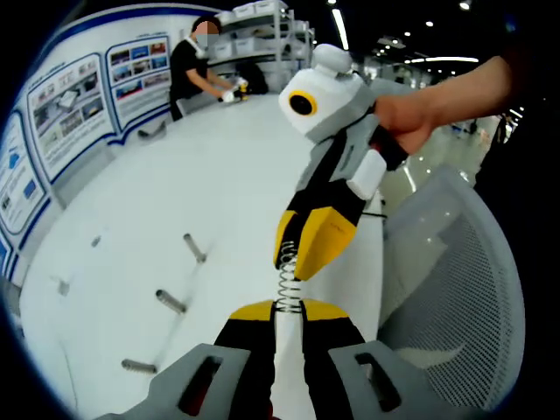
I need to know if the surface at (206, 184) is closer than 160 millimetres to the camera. No
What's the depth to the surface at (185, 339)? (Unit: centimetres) 17.2 centimetres
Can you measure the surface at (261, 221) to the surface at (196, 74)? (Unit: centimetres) 130.8 centimetres
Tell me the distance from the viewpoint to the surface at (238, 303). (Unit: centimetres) 21.4 centimetres
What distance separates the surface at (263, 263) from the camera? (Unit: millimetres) 257 millimetres
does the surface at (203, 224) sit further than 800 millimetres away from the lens No
